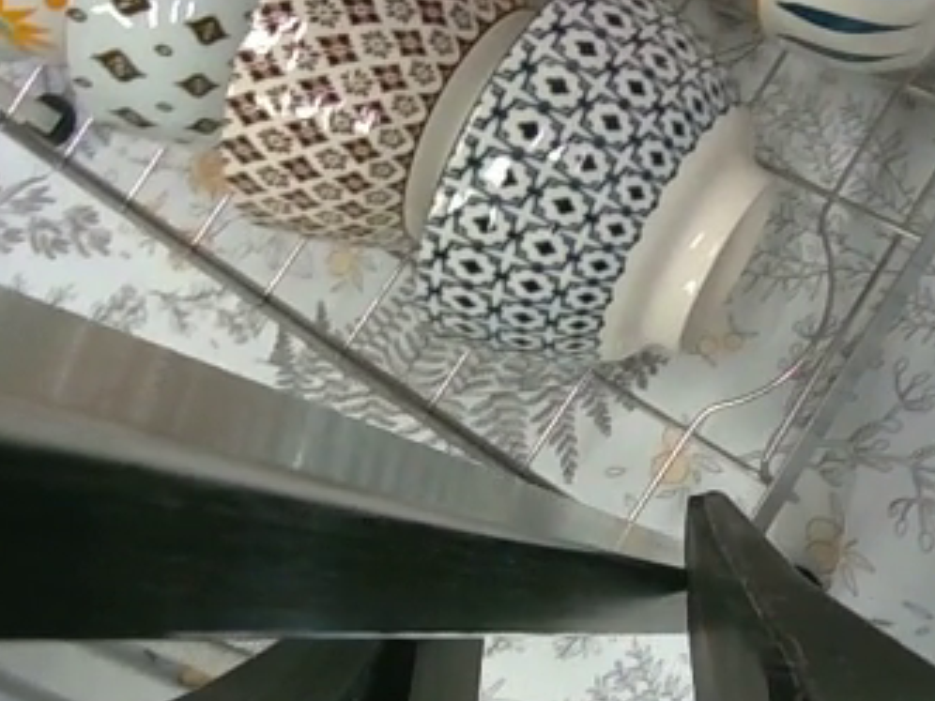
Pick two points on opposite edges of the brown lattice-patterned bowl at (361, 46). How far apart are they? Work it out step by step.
Actual size ≈ 5.0 cm
Edges: (256, 7), (437, 97)
Size in the image = √((437 - 256)² + (97 - 7)²) = 202 px
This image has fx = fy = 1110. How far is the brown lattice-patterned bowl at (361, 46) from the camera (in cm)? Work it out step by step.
Depth = focal length × actual size / size in the image = 1110 × 5.0 / 202 = 27.5 cm
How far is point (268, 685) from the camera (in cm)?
8.5
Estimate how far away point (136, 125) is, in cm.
34.1
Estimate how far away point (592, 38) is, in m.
0.259
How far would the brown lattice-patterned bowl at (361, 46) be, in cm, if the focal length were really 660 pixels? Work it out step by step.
Depth = focal length × actual size / size in the image = 660 × 5.0 / 202 = 16.3 cm
